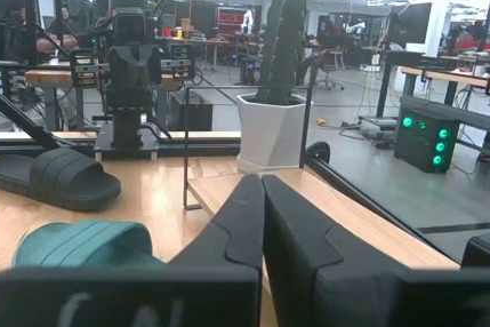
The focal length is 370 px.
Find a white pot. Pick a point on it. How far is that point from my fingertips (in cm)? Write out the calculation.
Where the fingertips would meet: at (262, 201), depth ≈ 10.9 cm
White pot: at (272, 122), depth ≈ 65.2 cm
Forward = object depth − fingertip depth = 65.2 − 10.9 = 54.3 cm
Right of the fingertips ≈ 7.0 cm
Down from the fingertips ≈ -4.6 cm
Total distance = √(forward² + right² + down²) = √(54.3² + 7.0² + (-4.6)²) = 54.9 cm
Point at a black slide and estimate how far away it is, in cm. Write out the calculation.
Position in the image: (61, 178)
Edge pixels: (46, 202), (61, 148)
Apparent size = √((61 − 46)² + (202 − 148)²) = 56 px
True size ≈ 8.6 cm
Distance = focal length × true size ÷ apparent size = 370 × 8.6 ÷ 56 = 56.8 cm
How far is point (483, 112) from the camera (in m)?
3.492
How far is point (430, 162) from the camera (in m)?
3.424
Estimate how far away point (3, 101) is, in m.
0.690
